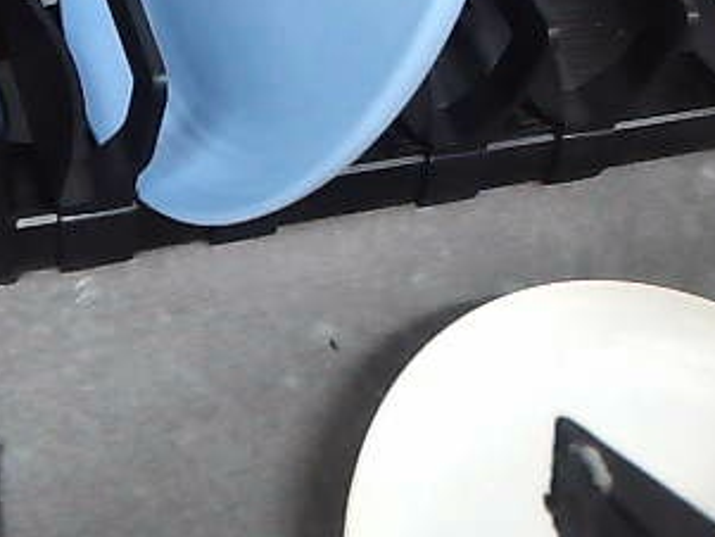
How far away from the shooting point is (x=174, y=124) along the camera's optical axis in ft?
1.136

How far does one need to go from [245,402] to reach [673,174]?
0.667 feet

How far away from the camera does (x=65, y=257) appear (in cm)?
33.1

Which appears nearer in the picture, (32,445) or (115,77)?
(32,445)

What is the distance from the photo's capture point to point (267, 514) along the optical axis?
12.35 inches

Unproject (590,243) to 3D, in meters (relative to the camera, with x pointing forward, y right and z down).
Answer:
(0.402, 0.085, -0.009)

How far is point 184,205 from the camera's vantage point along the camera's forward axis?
0.316m

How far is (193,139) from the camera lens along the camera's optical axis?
34.3 centimetres

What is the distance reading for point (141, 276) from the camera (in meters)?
0.344

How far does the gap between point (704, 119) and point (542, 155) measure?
2.91 inches

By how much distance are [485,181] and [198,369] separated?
131 millimetres

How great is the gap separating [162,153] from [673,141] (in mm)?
206

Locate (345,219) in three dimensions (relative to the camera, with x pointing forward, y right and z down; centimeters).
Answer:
(37.8, -0.4, -1.7)

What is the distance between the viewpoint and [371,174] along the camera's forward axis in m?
0.367

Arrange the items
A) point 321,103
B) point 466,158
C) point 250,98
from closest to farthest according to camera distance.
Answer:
point 321,103 → point 250,98 → point 466,158

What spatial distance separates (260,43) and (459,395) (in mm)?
123

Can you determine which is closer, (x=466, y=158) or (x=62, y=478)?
(x=62, y=478)

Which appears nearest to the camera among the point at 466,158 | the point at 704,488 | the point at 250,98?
the point at 250,98

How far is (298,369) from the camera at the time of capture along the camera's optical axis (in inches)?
13.46

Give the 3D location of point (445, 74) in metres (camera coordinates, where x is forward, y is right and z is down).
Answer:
(0.389, 0.032, -0.070)

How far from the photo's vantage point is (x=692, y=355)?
36.5 cm

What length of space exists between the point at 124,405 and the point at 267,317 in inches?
2.18

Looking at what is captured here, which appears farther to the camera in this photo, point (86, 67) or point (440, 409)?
point (86, 67)
